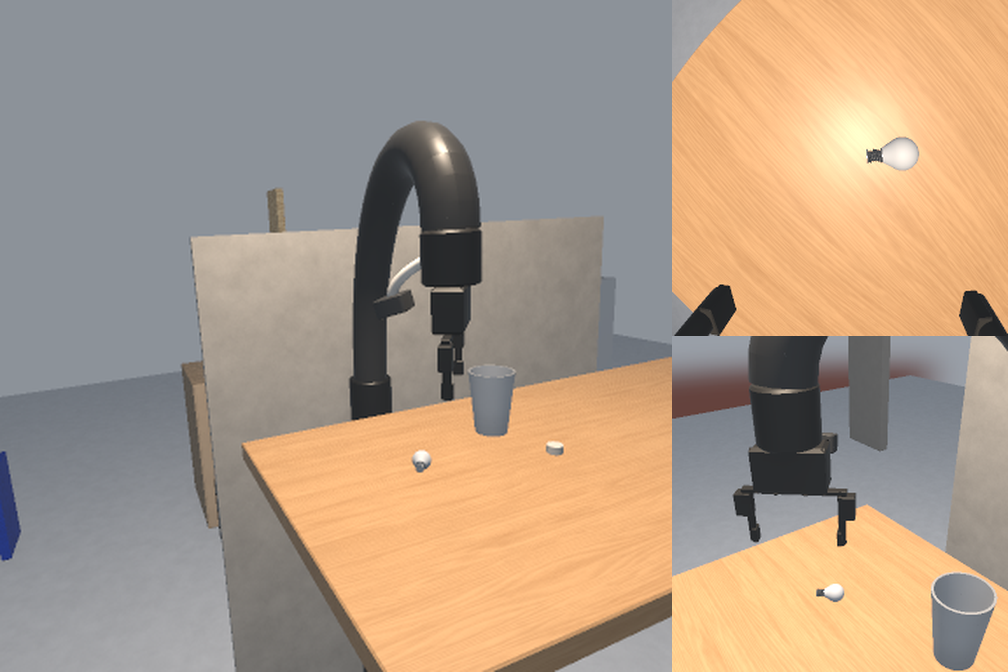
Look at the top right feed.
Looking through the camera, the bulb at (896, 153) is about 19.3cm away.
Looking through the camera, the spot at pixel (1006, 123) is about 20.2cm away.
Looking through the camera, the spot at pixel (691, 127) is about 23.3cm away.
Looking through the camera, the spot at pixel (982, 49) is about 19.5cm away.
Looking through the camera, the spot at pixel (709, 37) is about 21.7cm away.
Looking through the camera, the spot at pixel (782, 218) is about 23.7cm away.
